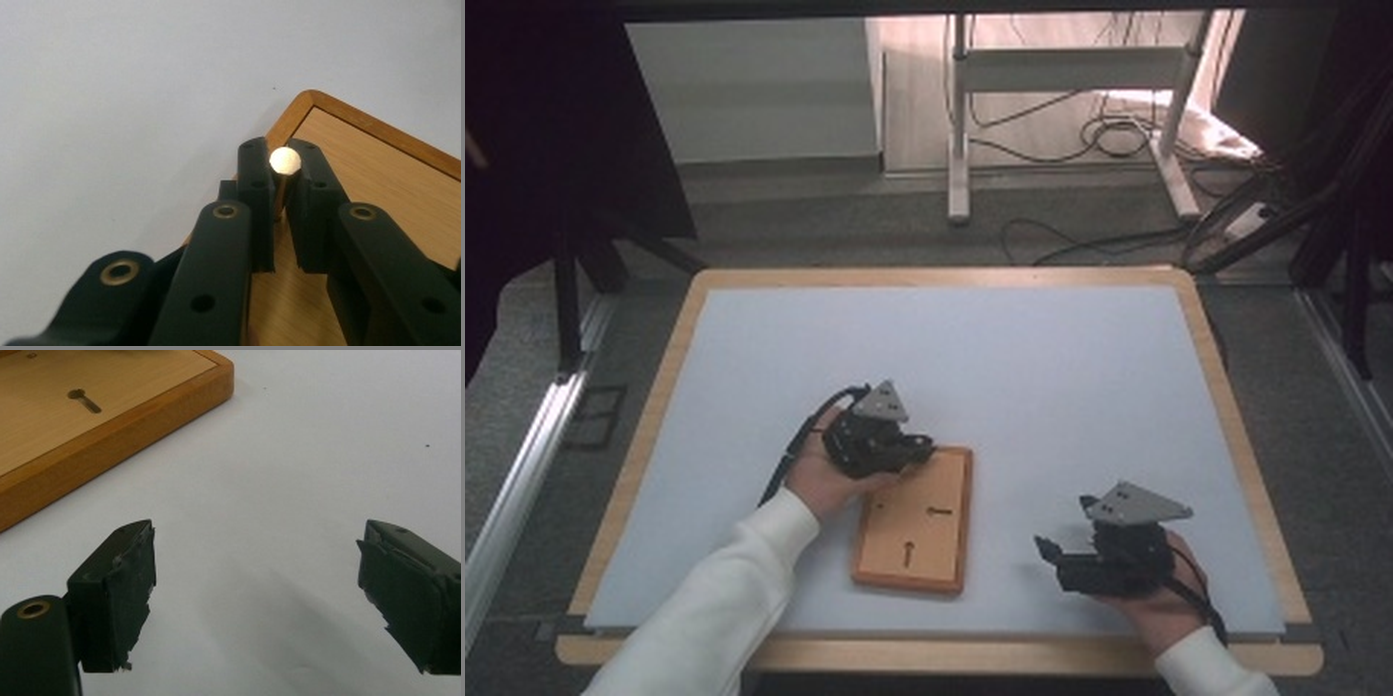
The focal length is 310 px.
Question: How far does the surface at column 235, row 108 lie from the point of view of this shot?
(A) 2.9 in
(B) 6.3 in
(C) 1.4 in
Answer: B

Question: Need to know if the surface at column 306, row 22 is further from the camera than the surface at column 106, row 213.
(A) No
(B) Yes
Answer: B

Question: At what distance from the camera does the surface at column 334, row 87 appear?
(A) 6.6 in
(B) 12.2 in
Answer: A

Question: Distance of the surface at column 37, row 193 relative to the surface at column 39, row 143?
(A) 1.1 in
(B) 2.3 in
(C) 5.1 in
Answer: A

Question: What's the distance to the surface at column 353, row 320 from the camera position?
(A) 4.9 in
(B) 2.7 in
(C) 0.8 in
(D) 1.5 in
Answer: B

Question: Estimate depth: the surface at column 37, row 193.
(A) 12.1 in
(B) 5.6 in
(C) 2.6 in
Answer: B

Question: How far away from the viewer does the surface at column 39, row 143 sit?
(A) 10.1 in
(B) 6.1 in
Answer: B

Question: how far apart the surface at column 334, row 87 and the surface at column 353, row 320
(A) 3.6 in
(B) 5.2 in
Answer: B

